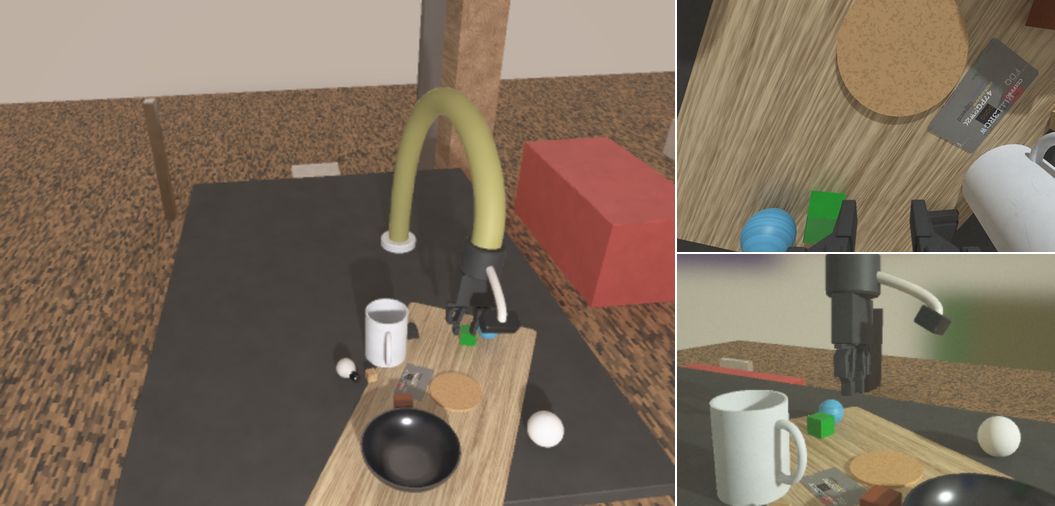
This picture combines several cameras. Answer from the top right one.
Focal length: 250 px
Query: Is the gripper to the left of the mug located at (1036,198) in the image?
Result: Yes.
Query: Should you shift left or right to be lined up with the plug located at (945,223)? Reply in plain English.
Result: Looks like right.
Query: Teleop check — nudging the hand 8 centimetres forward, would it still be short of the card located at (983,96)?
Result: Yes.
